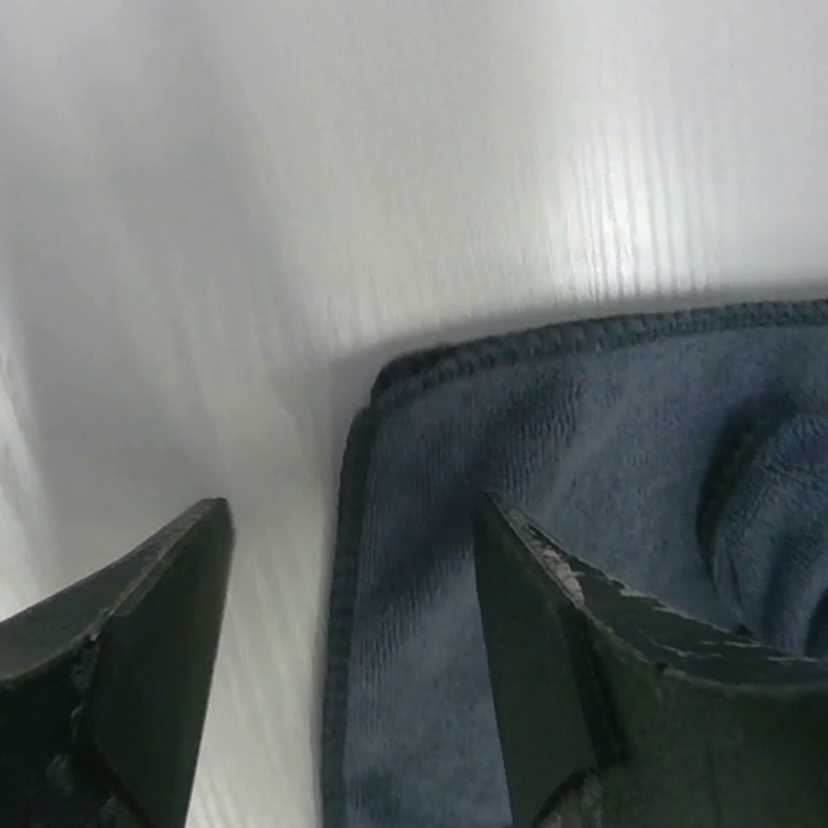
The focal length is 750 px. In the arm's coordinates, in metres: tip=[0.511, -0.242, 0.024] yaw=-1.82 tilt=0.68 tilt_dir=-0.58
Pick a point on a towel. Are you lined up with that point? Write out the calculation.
Towel: pixel (575, 414)
Going straight down, the gripper lands at: (344, 505)
Gap right in the image ≈ 0.049 m
Gap up in the image ≈ 0.017 m
Image right, in the arm's axes = (cos(yaw), sin(yaw)) = (cos(-1.82), sin(-1.82)) = (-0.247, -0.969)
Image up, in the arm's axes = (-sin(yaw), cos(yaw)) = (0.969, -0.247)
Move = gap right * image right + gap up * image up = 0.049 * (-0.247, -0.969) + 0.017 * (0.969, -0.247) = (0.004, -0.052) m
Target = tip + move = (0.511, -0.242) + (0.004, -0.052) = (0.515, -0.294) m
Distance to move = sqrt(0.004^2 + (-0.052)^2) = 0.052 m
Lined up (within 0.02 m)? 0.052 >= 0.02, so no
